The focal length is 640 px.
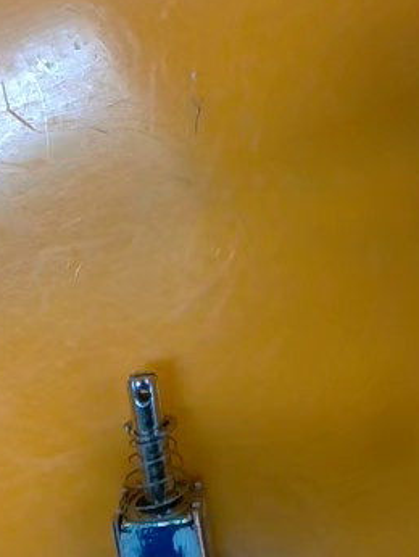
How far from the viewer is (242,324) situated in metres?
0.117

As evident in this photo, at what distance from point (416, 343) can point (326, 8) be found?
62mm

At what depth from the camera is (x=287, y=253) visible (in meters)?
0.114

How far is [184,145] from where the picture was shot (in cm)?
11.1

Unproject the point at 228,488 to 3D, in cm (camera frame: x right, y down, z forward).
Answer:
(0.4, 4.1, 12.2)

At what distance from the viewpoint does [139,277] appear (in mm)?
115

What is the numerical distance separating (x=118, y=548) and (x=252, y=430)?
3.2 cm

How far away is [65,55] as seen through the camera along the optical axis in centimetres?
10.8

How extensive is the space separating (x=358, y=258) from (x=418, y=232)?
1.2 cm

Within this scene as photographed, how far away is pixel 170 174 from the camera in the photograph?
4.40 inches

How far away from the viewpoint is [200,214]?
0.371ft

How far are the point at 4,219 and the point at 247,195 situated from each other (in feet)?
0.141

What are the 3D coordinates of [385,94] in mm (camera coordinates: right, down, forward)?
(31, -32, 109)

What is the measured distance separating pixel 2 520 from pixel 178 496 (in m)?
0.036

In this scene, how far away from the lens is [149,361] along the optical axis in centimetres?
11.8

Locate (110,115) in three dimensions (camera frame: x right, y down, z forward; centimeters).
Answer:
(-1.7, -2.8, 11.0)

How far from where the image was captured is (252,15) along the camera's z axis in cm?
10.7

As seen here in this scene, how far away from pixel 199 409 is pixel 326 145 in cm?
5.4
